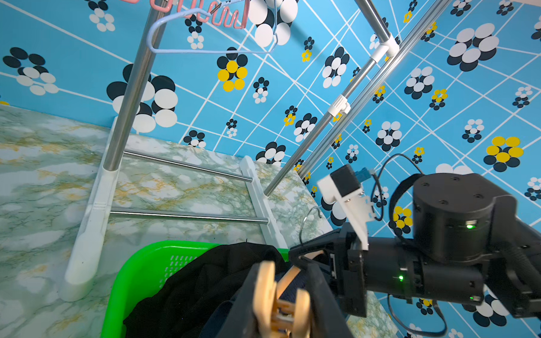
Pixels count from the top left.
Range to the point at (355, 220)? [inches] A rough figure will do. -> Around 9in.
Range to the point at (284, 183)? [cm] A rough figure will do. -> Around 91cm.
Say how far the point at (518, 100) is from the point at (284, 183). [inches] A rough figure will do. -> Around 31in.
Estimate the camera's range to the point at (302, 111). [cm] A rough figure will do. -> Around 81cm.
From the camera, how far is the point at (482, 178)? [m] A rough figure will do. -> Around 0.17m.
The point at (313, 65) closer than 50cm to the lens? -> No.
